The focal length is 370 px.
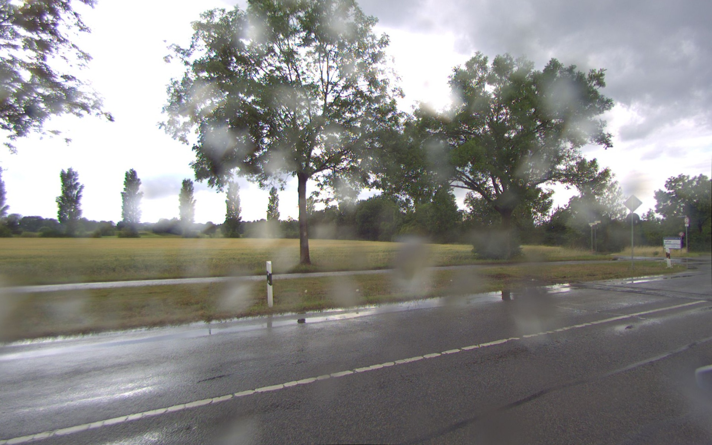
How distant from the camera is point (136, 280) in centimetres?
1202

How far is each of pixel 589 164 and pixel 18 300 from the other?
27343mm

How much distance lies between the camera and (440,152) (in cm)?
2180

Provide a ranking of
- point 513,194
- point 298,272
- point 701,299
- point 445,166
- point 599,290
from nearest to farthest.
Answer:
point 701,299 < point 599,290 < point 298,272 < point 445,166 < point 513,194

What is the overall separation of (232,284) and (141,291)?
2252mm

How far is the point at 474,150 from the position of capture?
18895 mm

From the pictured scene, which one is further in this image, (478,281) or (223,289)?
(478,281)

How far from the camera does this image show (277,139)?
12.2 meters

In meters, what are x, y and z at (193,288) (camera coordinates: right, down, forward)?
(-4.45, 1.64, 9.83)

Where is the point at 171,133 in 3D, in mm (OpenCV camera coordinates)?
(-8155, -3855, 15926)

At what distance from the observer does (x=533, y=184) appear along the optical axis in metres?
28.1

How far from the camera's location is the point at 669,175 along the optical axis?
67.1 m

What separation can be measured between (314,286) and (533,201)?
24.7m

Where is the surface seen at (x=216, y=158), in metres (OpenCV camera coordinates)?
(-5.21, -2.34, 13.32)

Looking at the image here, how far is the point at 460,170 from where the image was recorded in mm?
26062

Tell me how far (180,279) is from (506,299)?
19959 mm

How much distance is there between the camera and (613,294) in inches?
345

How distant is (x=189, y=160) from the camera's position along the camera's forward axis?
13.5 m

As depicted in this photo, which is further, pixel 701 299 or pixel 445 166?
pixel 445 166

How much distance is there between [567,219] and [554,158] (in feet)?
131

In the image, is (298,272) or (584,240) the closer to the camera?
(298,272)

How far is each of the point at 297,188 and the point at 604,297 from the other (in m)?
13.0

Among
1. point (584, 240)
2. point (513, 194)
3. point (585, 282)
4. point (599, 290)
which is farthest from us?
point (584, 240)
